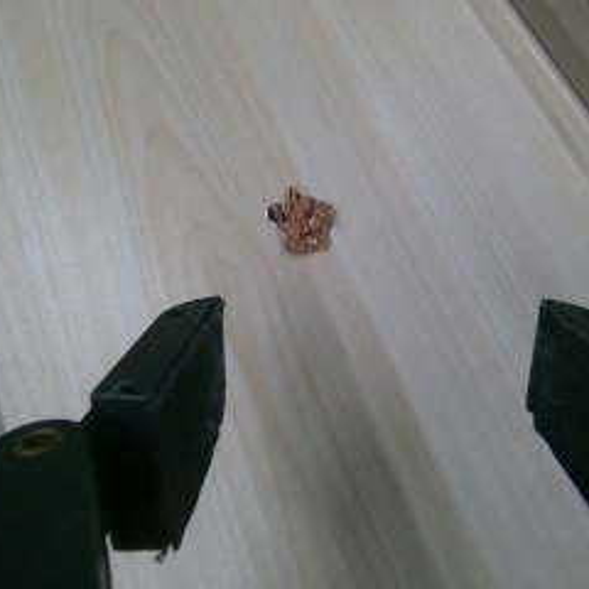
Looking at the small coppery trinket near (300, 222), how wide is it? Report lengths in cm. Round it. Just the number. 2
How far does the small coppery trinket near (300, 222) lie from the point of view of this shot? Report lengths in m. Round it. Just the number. 0.16
